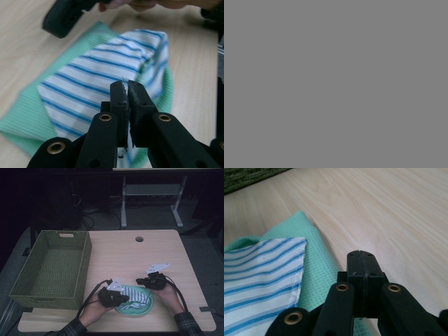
[request] I wonder if the striped cloth located at (248,269) is further away from the camera than the surface at (436,178). Yes or no?
[reply] No
[request] The surface at (312,307) to the striped cloth located at (248,269), how far (millimetres)? No need to be exact.
[reply] About 84 mm.
[request] Is the surface at (346,259) farther from the camera than the surface at (289,269), or is it the other way around?
[reply] The surface at (346,259), it's more distant.
[request] What is the depth value of the surface at (330,178) (millimetres)? No need to be exact.
[reply] The camera is 236 mm from the surface at (330,178).
[request] Is the surface at (227,275) nearer to the point the photo was taken from than the surface at (390,192)? Yes or no?
[reply] Yes
[request] I need the actual distance from the surface at (436,178) to the surface at (346,259), not the on-screen one. In millimetres, please. No need to be exact.
[reply] approx 175 mm
[request] distance camera the surface at (312,307)
In millimetres, please. No need to be exact.
[reply] About 92 mm.
